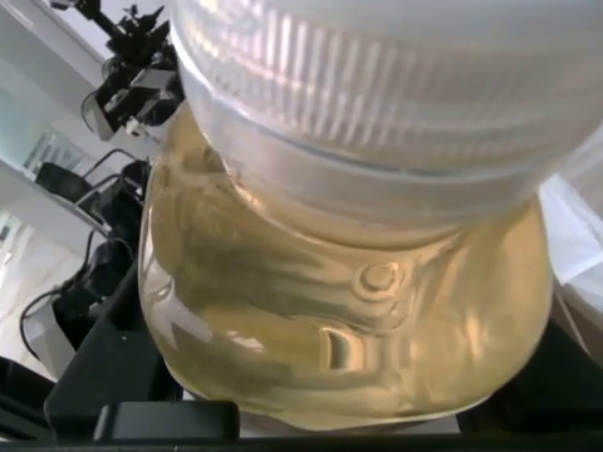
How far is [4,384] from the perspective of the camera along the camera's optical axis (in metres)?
0.26

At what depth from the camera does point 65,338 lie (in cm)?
57.0

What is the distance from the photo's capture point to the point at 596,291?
41.5 cm

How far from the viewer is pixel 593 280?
417 millimetres

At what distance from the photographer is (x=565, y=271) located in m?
0.44

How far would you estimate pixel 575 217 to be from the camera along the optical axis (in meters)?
0.44

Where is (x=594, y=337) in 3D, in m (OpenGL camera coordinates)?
(0.312, -0.119, -0.464)

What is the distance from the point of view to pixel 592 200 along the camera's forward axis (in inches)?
20.36

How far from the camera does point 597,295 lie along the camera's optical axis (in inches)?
16.33

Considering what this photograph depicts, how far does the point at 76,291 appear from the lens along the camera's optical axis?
58.5 centimetres
